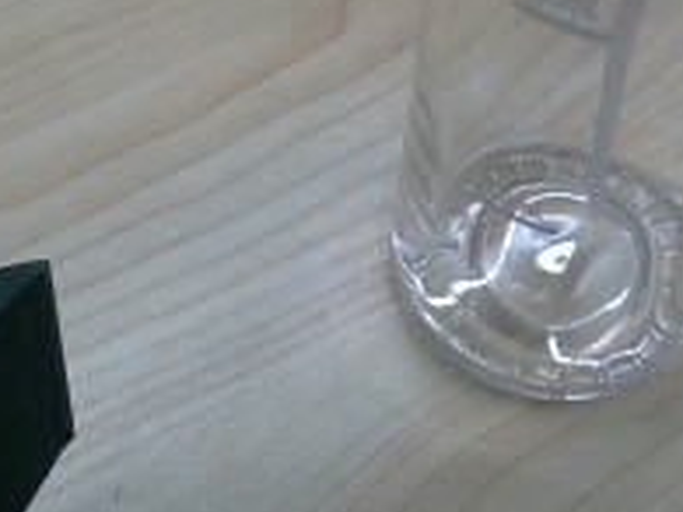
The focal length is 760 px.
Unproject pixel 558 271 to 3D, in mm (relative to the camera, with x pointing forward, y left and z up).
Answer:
(153, -44, -3)

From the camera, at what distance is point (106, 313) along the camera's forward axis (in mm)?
155

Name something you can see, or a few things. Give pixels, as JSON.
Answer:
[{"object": "clear bottle", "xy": [600, 131]}]

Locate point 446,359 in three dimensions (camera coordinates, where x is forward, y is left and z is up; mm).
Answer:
(145, -20, -20)

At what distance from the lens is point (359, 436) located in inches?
5.43

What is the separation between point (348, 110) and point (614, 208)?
64 mm

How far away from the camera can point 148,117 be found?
18.3 cm

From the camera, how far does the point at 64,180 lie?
0.175 metres

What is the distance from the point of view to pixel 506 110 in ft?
0.576

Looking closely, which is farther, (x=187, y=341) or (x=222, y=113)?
(x=222, y=113)

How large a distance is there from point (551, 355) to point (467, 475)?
0.093 ft

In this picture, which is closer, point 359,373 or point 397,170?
point 359,373

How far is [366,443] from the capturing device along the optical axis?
0.450 ft

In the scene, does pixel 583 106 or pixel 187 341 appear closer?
pixel 187 341

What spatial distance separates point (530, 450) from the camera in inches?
5.29

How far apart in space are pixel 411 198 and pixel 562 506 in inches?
2.77

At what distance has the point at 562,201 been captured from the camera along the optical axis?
161mm
